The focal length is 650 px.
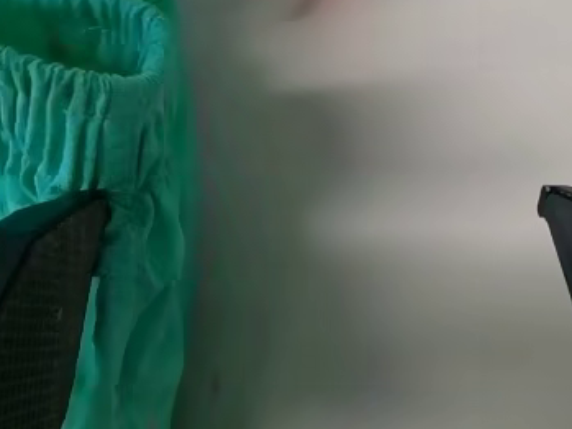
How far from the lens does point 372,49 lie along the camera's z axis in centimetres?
14.8

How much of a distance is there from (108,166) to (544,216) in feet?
0.218

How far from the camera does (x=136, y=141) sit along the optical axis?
0.097 meters

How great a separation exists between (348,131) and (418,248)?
0.110 ft

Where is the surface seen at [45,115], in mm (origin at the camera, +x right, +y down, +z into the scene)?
(-35, -14, 92)

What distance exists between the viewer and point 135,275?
0.101 meters

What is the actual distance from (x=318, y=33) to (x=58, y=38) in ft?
0.232

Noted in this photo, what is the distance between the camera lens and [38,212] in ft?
0.273

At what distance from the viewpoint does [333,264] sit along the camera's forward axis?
0.132 meters

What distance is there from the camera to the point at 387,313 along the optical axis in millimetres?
121

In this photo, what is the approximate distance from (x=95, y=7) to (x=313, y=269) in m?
0.066

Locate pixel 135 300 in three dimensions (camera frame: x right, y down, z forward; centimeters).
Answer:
(-2.3, 1.3, 10.2)

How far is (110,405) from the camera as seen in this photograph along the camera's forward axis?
102 mm

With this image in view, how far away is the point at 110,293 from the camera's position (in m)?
0.098

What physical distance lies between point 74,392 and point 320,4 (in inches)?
4.34

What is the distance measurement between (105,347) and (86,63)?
0.048 metres

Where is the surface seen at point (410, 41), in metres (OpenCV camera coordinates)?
(0.028, -0.038, 0.142)

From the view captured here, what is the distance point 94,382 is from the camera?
0.321 ft
